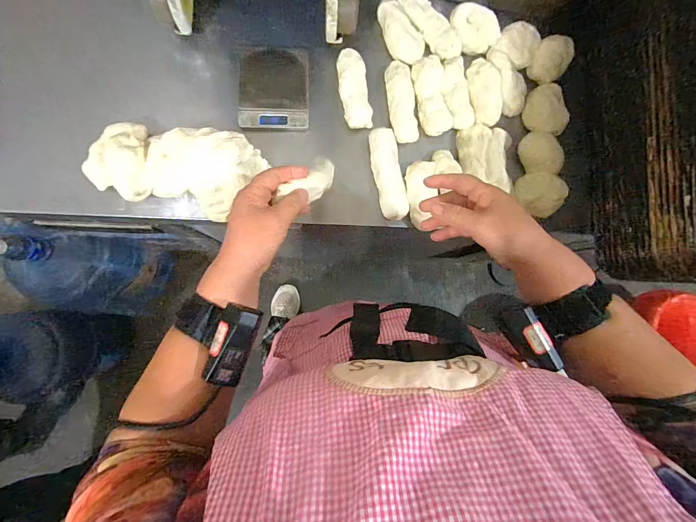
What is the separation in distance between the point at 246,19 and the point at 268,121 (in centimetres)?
17.8

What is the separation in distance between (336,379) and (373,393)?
0.104 ft

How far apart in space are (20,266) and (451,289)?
52.17 inches

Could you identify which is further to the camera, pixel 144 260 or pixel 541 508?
pixel 144 260

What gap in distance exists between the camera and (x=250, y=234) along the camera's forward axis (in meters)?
0.341

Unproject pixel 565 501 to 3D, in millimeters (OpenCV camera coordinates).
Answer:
(113, 125, 178)

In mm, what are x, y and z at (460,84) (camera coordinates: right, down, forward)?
(176, -274, 536)

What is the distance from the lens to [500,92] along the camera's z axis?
531 millimetres

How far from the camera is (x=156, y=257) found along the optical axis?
1148 mm

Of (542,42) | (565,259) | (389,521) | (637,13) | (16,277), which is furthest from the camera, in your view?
(16,277)

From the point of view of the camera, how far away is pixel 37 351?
951mm

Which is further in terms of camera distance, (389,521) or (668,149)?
(668,149)

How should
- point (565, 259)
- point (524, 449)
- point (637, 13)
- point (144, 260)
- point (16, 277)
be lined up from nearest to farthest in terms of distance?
point (524, 449), point (565, 259), point (637, 13), point (16, 277), point (144, 260)

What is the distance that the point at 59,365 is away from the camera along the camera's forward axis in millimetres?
985

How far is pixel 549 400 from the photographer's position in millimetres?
235

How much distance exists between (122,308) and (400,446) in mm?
1111

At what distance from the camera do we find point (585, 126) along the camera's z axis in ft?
1.815

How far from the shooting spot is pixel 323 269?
134.5 cm

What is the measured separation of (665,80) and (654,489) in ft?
1.585

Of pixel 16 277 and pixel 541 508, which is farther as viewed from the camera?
pixel 16 277

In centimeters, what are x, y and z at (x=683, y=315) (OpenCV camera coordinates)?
(114.3, 18.6, 117.1)

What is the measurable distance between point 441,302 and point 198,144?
1.069 meters

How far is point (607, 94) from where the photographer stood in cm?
51.3
